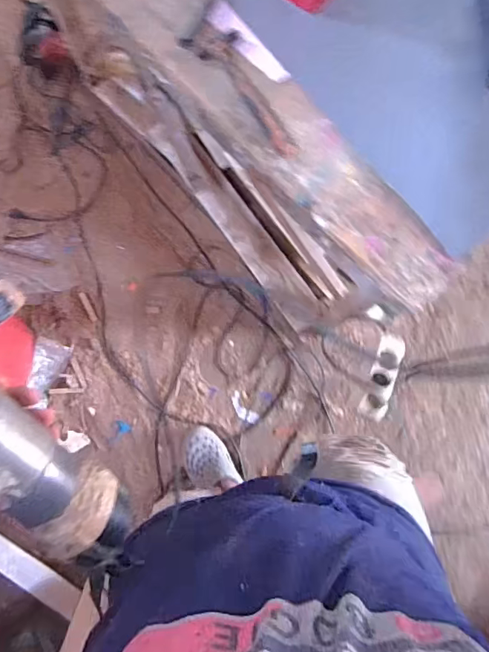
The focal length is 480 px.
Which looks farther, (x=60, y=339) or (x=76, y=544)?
(x=60, y=339)

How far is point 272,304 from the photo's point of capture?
1502 mm

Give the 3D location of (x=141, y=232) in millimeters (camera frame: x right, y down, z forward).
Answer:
(-350, -317, 1559)

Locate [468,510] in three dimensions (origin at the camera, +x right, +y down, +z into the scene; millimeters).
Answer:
(639, 522, 1547)

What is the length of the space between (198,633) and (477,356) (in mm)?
1517

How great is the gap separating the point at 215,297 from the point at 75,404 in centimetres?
55.7

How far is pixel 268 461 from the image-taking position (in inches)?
59.19

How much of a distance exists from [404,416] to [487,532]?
1.238 feet

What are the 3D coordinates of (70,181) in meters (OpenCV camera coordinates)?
(-0.618, -0.512, 1.587)

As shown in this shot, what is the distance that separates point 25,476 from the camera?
361 mm

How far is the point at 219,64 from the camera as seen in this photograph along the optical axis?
0.741m

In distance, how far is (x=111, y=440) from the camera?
148.8cm

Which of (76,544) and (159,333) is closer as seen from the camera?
(76,544)

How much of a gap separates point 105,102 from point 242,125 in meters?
1.029

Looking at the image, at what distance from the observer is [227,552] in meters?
0.381

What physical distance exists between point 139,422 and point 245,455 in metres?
0.340

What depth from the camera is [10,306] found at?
12.54 inches

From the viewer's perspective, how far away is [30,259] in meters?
1.529

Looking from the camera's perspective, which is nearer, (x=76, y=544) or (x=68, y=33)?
(x=76, y=544)

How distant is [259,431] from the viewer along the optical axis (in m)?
1.519

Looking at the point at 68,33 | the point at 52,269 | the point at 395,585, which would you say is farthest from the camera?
the point at 52,269

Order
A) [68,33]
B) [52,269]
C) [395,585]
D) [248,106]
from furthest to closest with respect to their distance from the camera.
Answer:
[52,269], [68,33], [248,106], [395,585]

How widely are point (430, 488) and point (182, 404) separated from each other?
76.9 centimetres
